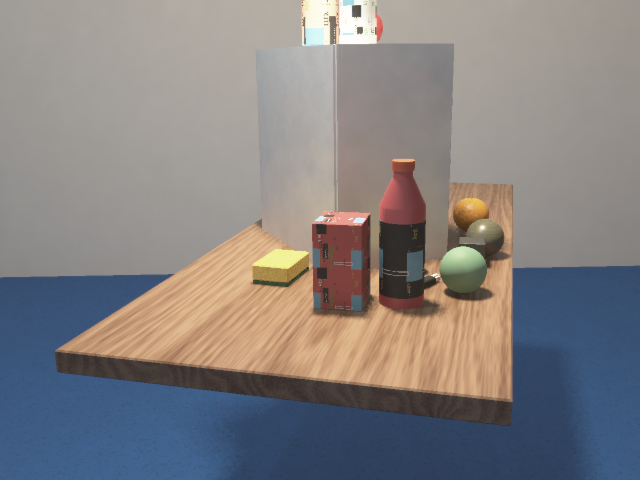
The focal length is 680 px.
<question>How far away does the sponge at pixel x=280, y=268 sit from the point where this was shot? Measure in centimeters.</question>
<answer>About 101.6 cm from the camera.</answer>
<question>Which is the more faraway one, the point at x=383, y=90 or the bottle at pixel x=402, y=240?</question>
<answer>My answer is the point at x=383, y=90.</answer>
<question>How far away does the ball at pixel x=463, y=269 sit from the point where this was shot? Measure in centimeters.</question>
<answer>It's about 94.7 cm away.</answer>
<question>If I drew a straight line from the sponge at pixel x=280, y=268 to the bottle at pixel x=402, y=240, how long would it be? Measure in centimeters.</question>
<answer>Roughly 20.9 cm.</answer>
